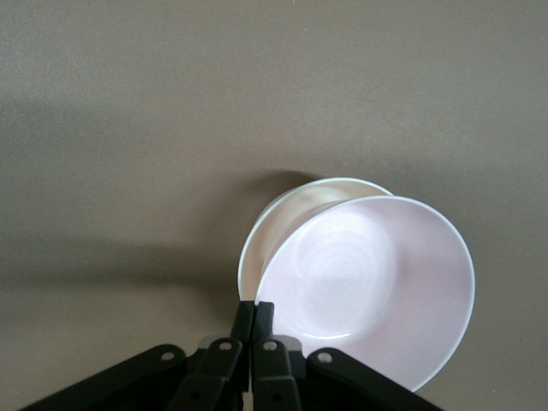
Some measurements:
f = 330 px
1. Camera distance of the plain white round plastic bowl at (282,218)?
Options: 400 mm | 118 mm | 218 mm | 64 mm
218 mm
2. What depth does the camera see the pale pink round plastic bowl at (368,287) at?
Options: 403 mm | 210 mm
210 mm
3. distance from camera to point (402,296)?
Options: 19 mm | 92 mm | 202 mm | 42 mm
202 mm
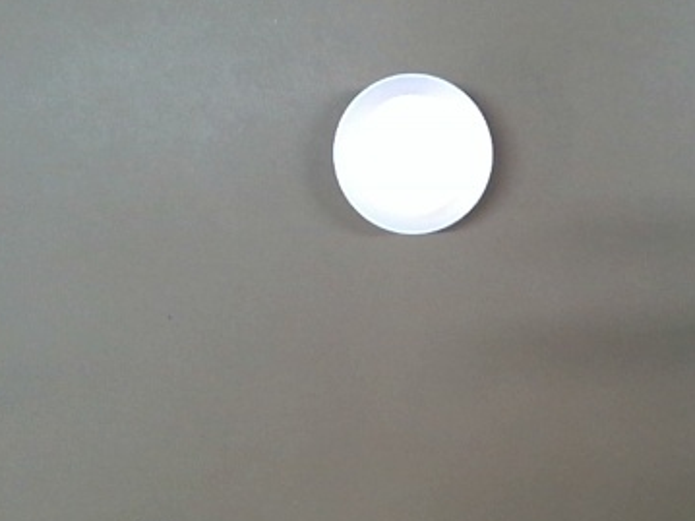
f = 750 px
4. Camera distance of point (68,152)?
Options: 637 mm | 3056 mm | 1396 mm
637 mm
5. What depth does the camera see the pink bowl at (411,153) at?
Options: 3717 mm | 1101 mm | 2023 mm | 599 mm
599 mm
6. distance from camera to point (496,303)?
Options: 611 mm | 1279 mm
611 mm
